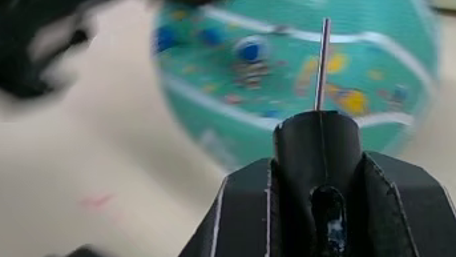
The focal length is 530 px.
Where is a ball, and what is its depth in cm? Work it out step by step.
Pixel: (235, 60)
Opposite edges: (157, 49), (436, 22)
Apparent span = √((436 − 157)² + (49 − 22)²) = 280 px
Physical span ≈ 16.1 cm
Depth = focal length × physical span / apparent span = 530 × 16.1 / 280 = 30.5 cm
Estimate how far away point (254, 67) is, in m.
0.292
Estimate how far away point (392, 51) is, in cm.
25.7
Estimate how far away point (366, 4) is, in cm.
25.9
